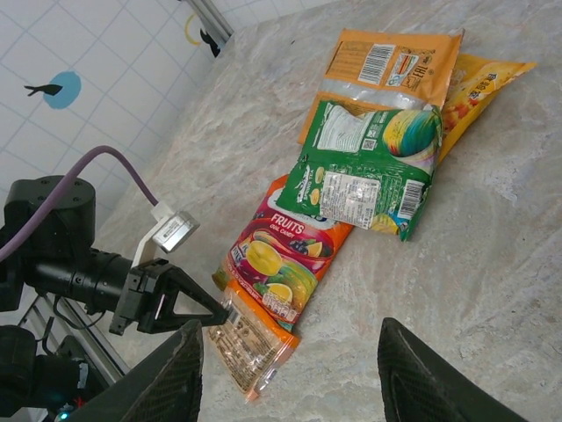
Which direction, right or left, is a sideways-moving arm going if it passes over the green packet near (362, 173) before the red-yellow packet near (479, 78)?
=> right
Which side of the green packet near (362, 173), left or right as the camera sees it, would you poke so that it slides closer to the red-yellow packet near (479, 78)?
=> left
If this photo were rotated 180 degrees, which would then sit nearer the bottom edge, the green packet near (362, 173) or the red-yellow packet near (479, 78)?
=> the red-yellow packet
